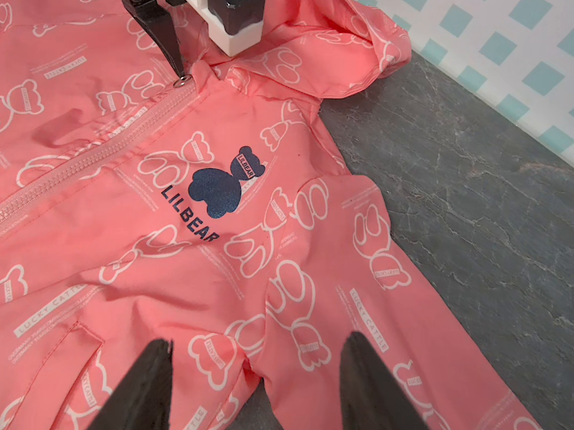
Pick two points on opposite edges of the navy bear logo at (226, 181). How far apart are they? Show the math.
Real size ≈ 6.3 cm
Edge pixels: (201, 201), (258, 158)
Apparent size = √((258 − 201)² + (201 − 158)²) = 71 px
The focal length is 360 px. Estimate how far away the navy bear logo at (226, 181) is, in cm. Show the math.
Distance = focal length × real size ÷ apparent size = 360 × 6.3 ÷ 71 = 31.9 cm
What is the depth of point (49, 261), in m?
0.26
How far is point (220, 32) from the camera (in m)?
0.26
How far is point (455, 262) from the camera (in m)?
0.32
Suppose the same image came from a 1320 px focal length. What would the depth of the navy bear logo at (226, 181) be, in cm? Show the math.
Distance = focal length × real size ÷ apparent size = 1320 × 6.3 ÷ 71 = 117.1 cm
